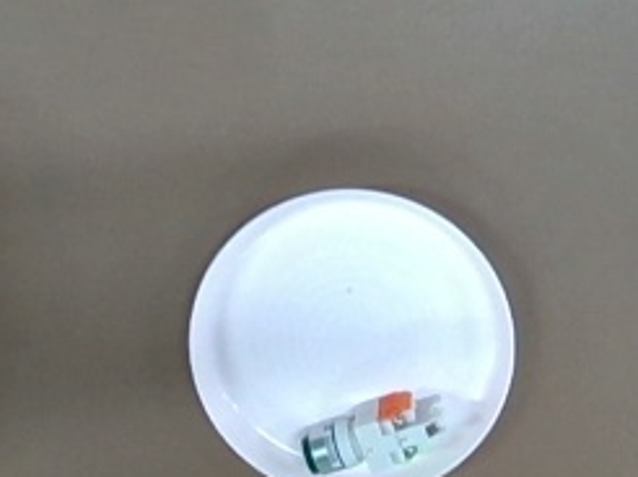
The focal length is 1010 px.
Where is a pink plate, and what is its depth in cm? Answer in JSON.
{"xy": [354, 338], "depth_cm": 57.9}
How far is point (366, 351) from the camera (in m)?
0.581
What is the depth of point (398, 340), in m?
0.578
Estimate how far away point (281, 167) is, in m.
0.565
